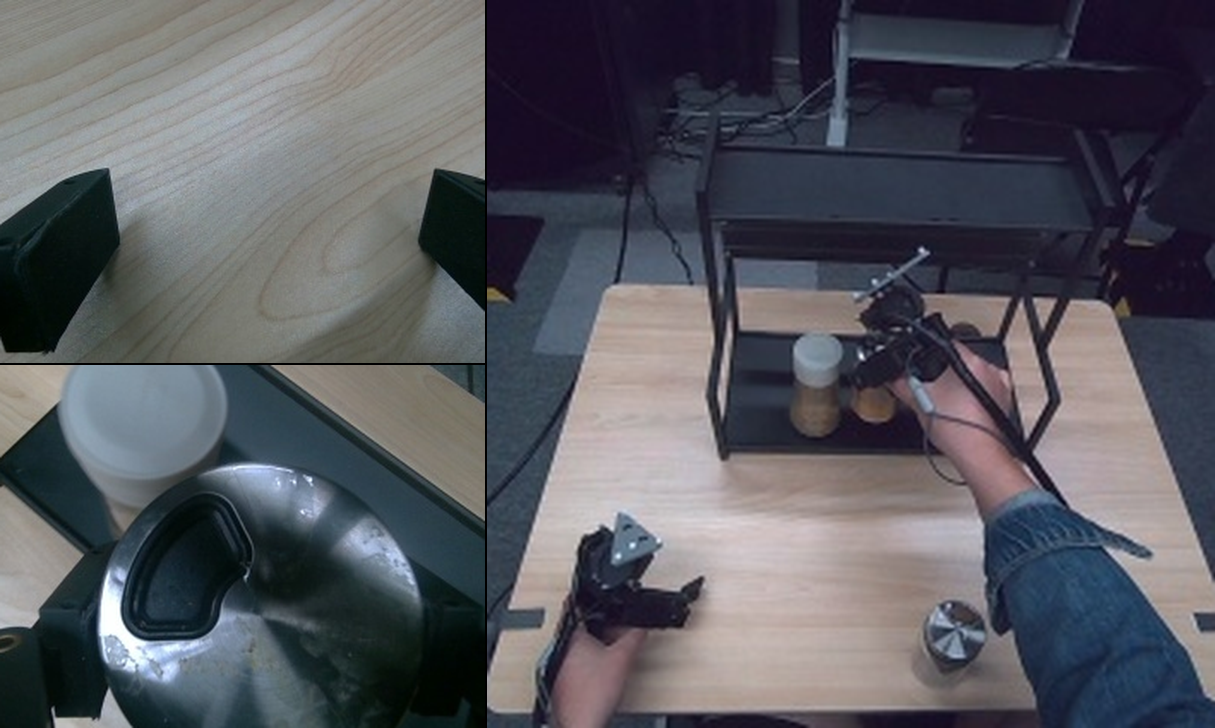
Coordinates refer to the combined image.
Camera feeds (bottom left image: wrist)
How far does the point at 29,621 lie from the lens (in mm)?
249

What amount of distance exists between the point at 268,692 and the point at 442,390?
0.37 meters

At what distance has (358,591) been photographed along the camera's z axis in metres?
0.07

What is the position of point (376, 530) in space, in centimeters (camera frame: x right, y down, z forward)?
(2.5, -0.3, 7.3)

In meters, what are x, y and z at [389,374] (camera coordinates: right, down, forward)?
(0.130, -0.154, 0.343)

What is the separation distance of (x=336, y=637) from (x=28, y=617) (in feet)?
0.81

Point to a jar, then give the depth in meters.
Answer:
[261, 607], 0.071 meters

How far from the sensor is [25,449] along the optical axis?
27.1 cm

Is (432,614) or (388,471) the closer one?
(432,614)

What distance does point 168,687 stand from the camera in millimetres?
67

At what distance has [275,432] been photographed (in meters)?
0.31

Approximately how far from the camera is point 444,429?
1.108 ft

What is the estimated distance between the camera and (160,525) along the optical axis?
2.78 inches

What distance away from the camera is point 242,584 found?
2.83 inches

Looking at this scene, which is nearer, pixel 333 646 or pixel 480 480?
pixel 333 646

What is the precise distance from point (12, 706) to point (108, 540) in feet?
0.74

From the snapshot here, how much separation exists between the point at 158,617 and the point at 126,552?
1.4 cm

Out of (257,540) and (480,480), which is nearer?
(257,540)
